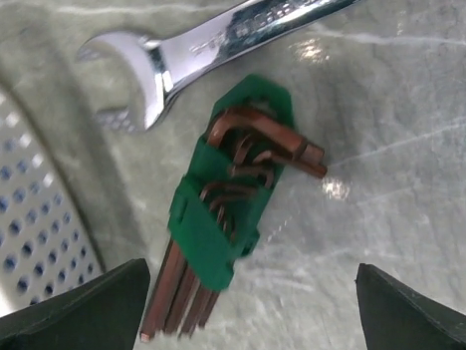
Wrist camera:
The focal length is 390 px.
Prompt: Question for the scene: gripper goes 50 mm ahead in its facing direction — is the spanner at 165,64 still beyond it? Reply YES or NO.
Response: YES

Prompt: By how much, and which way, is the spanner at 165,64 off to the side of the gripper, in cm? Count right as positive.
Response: -4.3

